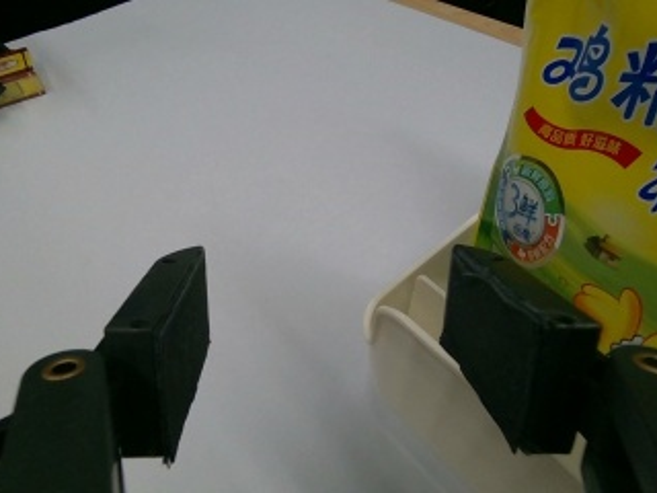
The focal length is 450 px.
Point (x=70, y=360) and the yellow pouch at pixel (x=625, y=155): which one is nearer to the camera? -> Point (x=70, y=360)
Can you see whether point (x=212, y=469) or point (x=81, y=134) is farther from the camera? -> Point (x=81, y=134)
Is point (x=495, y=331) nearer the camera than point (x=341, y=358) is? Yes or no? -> Yes
